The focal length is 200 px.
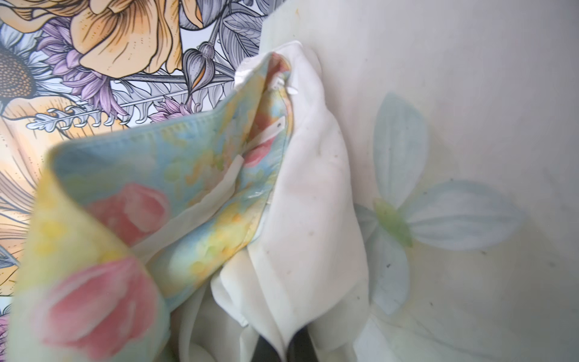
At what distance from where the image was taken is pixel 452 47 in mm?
93

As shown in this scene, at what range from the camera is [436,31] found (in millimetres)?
99

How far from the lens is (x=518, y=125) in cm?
7.5

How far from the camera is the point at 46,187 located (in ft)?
0.188

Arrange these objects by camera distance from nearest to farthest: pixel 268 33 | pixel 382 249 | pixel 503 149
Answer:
pixel 503 149
pixel 382 249
pixel 268 33

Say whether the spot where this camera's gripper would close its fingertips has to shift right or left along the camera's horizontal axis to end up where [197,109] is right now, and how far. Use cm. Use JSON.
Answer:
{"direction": "left", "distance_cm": 14.1}

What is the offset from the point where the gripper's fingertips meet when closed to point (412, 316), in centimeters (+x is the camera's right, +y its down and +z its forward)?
(6.9, 1.0, 1.1)

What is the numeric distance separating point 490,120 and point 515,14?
0.036m

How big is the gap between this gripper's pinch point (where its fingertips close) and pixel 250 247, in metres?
0.030

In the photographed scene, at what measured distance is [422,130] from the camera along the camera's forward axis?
0.104 metres

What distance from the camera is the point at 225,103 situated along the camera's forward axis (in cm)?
11.1

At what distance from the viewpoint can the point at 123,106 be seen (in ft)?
0.963

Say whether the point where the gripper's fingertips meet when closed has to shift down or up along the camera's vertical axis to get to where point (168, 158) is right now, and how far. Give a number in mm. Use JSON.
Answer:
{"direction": "up", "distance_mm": 64}

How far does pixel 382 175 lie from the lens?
0.124m

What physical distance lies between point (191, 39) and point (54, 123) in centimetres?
21.3

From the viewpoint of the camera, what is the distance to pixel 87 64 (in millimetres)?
265

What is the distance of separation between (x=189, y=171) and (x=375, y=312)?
13.3 centimetres

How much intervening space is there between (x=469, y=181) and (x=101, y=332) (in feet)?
0.478

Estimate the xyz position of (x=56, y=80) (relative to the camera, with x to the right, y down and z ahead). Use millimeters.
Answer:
(-289, -134, 258)

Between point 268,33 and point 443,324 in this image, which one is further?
point 268,33

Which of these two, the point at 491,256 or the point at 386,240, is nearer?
the point at 491,256

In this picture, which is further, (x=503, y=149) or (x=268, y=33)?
(x=268, y=33)

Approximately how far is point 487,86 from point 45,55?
42.4 cm

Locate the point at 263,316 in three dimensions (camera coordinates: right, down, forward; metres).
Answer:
(-0.008, 0.045, 0.079)

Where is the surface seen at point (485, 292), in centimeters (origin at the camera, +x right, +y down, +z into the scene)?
(8.1, 3.8, 8.1)

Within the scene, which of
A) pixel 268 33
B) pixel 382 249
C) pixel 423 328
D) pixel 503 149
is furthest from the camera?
pixel 268 33
